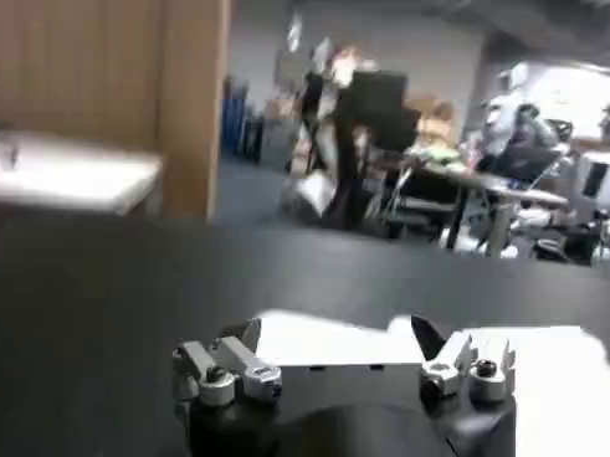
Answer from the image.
The spot at pixel [419, 203] sits 4.08 m from the camera.
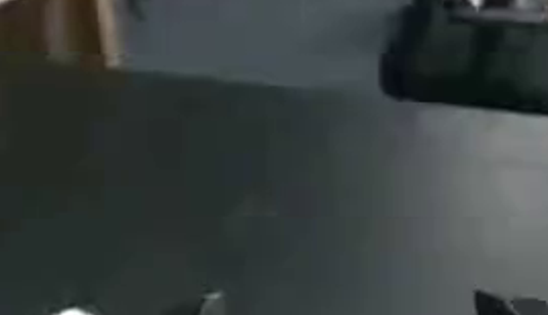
The spot at pixel [195, 27] sits 3.55 m from the camera.
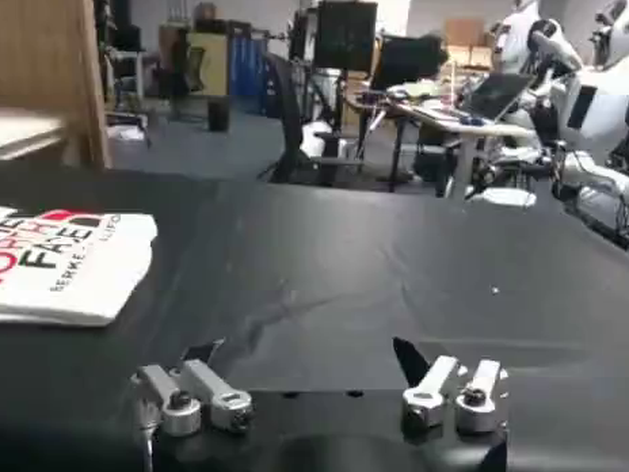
The spot at pixel [621, 159] sits 1.80 m from the camera.
